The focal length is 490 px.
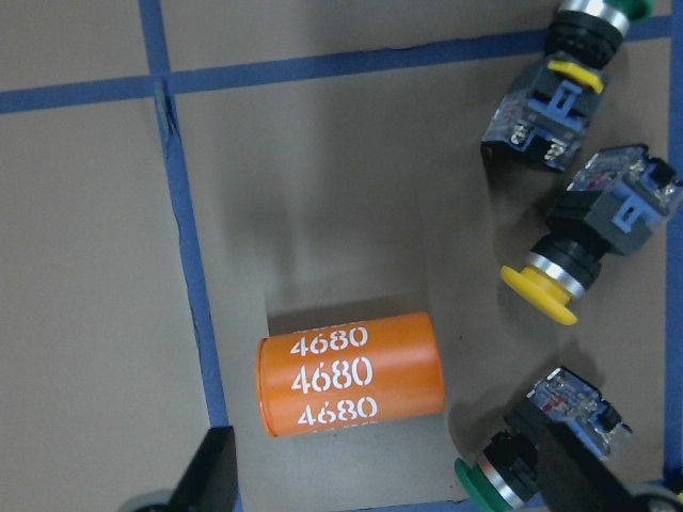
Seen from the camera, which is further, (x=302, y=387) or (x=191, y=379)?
(x=191, y=379)

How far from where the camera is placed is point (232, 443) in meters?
0.139

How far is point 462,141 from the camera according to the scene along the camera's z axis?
234 millimetres

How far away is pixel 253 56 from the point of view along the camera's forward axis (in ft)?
0.744

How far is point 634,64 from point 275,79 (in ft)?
0.543

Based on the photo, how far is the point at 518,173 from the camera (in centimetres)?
23.7

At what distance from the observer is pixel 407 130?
233mm

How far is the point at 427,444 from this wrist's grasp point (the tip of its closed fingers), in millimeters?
119

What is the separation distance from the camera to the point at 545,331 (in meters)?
0.253

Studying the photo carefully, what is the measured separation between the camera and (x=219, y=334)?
0.834 feet

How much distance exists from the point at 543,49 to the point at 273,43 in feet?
0.405

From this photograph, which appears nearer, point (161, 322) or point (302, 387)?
point (302, 387)

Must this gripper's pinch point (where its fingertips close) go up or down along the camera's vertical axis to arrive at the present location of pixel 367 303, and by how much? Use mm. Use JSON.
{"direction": "up", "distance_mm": 34}

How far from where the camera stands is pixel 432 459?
0.880 feet

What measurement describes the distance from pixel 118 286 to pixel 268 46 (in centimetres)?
13.8

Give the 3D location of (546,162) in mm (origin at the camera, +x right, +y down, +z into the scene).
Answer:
(84, -39, 204)

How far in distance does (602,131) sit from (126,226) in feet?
0.765

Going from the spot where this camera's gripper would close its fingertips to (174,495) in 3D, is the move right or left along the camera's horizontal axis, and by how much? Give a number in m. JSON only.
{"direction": "left", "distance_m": 0.051}

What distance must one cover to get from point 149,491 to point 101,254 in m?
0.134

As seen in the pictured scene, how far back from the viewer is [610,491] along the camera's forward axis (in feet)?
0.359

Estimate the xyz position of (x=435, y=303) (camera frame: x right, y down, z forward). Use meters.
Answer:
(0.046, 0.023, 0.250)

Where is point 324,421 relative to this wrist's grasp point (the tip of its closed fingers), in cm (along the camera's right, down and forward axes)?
(-2.1, 1.4, 5.6)

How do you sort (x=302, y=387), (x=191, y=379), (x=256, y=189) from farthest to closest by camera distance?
(x=191, y=379)
(x=256, y=189)
(x=302, y=387)

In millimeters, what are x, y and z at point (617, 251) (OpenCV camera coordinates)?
(116, -3, 209)

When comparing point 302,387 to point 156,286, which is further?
point 156,286

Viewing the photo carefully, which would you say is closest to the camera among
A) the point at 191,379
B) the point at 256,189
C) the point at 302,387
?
the point at 302,387

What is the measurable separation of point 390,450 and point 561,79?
19.9 cm
